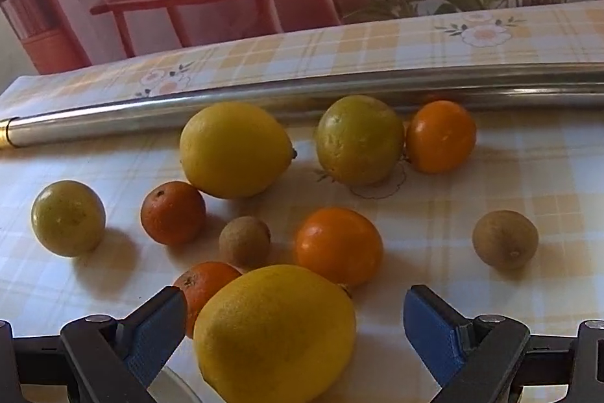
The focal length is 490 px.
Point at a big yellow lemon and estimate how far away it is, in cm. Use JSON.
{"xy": [275, 339], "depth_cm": 13.8}
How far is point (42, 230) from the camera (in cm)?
27.0
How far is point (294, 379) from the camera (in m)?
0.140
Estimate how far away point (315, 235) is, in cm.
21.7
